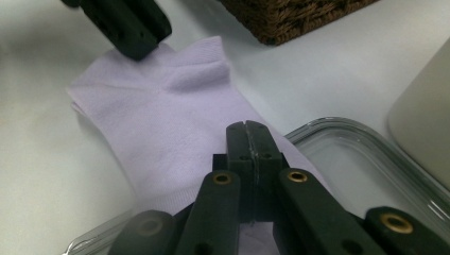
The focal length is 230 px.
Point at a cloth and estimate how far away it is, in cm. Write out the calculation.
Location: (162, 103)
Edges: (113, 150), (229, 77)
Span in the image = sqrt((229 - 113)^2 + (150 - 77)^2) = 137 px
Actual span: about 7.8 cm
Depth = focal length * actual span / span in the image = 230 * 7.8 / 137 = 13.1 cm
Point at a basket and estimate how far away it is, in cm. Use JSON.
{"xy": [278, 19], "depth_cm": 15.8}
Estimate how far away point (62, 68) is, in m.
0.176
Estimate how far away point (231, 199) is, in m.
0.060
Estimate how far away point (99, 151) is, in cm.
13.7
